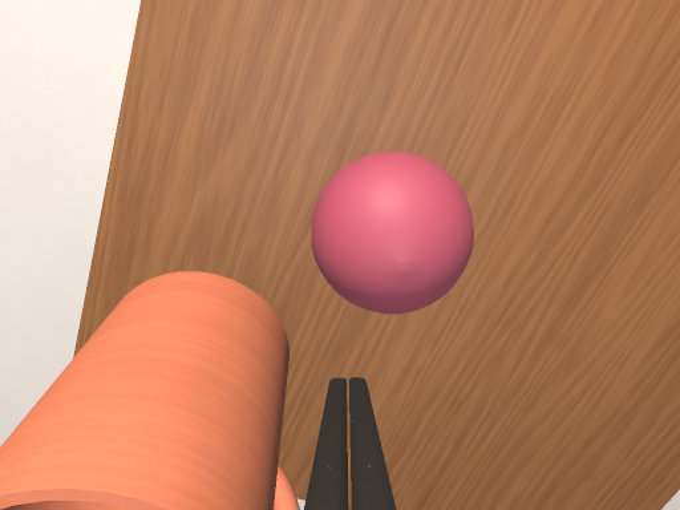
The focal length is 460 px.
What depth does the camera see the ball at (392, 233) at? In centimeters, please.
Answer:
about 11.4 cm
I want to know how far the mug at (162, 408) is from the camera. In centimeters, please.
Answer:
about 10.5 cm
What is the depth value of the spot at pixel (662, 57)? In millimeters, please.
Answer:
about 144 mm
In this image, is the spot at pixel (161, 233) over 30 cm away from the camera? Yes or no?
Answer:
no
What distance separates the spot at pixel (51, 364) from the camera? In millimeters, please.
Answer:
about 181 mm
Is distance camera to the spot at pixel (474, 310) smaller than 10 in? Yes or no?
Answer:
yes
